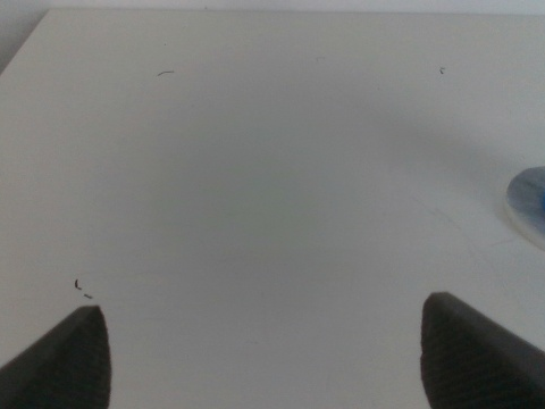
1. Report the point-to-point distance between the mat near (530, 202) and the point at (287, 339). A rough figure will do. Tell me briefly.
Roughly 185 mm.
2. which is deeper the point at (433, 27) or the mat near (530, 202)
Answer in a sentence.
The point at (433, 27) is the farther one.
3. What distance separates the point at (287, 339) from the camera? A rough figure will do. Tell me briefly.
About 258 mm from the camera.
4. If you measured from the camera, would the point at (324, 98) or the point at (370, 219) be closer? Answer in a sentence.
Pretty sure it's the point at (370, 219).
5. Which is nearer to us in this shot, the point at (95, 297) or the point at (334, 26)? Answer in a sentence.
The point at (95, 297) is closer to the camera.
